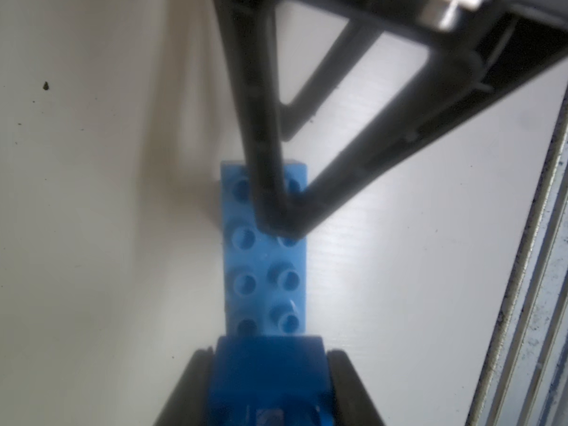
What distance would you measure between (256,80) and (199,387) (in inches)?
2.72

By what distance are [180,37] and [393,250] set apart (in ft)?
0.579

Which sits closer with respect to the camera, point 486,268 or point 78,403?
point 78,403

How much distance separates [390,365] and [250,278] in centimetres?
17.7

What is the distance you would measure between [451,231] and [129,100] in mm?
216

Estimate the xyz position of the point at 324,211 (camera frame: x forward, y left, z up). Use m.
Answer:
(0.094, -0.012, 0.001)

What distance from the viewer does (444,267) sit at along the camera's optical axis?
0.756ft

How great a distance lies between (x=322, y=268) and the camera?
0.208 metres

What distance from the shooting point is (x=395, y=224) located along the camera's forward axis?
21.2 centimetres

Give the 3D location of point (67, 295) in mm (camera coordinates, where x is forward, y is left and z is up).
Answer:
(176, 122, -43)

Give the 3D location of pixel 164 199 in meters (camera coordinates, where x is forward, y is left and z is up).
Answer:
(0.175, 0.067, 0.008)

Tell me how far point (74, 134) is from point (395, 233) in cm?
19.7

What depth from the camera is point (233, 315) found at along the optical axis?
108 millimetres

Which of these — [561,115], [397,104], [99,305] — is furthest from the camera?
[561,115]

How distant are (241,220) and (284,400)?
0.166 ft

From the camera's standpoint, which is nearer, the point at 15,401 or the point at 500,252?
the point at 15,401

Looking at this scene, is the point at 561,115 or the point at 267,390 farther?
the point at 561,115

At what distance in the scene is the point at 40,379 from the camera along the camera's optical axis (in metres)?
0.185

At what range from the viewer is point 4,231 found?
16.1cm

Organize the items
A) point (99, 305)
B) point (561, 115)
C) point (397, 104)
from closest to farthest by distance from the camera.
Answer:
point (397, 104) < point (99, 305) < point (561, 115)

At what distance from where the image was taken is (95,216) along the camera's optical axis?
169mm

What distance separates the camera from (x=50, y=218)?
16.4 centimetres

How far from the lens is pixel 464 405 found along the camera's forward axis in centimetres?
26.7
